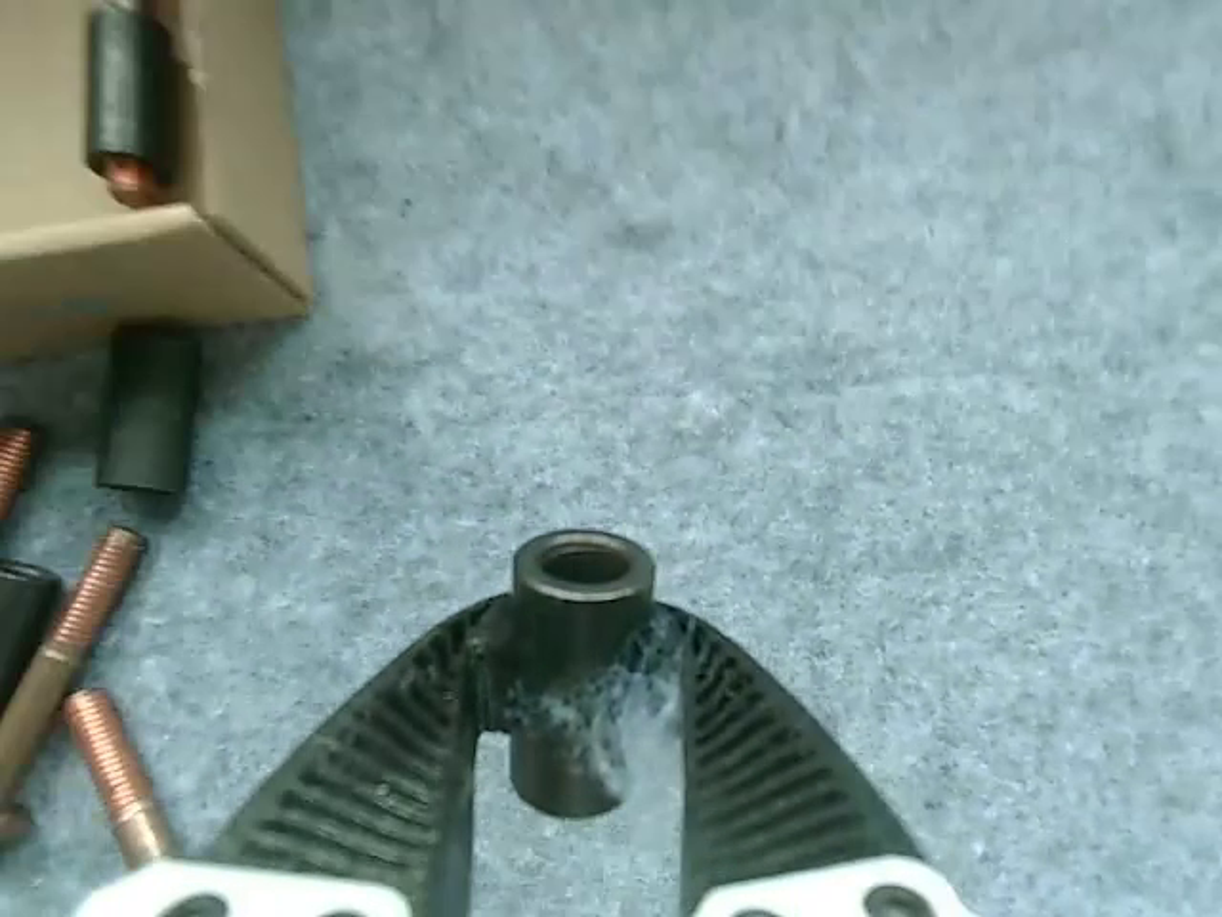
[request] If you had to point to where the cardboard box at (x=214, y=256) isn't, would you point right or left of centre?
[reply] Right.
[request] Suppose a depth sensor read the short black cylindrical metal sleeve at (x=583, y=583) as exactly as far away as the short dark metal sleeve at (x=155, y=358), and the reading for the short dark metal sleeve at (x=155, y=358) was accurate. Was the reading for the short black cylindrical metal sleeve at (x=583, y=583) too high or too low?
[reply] Too high.
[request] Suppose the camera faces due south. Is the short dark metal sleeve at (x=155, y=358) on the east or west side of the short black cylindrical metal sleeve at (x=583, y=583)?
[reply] East.
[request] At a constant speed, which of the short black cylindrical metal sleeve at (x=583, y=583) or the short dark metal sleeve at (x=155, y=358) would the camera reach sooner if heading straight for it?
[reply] The short black cylindrical metal sleeve.
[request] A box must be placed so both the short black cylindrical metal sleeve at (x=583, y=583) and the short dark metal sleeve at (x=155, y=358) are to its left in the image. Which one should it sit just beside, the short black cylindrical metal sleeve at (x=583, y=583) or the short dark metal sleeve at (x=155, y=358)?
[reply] The short black cylindrical metal sleeve.
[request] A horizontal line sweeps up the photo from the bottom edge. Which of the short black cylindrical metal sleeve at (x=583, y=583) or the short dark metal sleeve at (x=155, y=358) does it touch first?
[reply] The short black cylindrical metal sleeve.
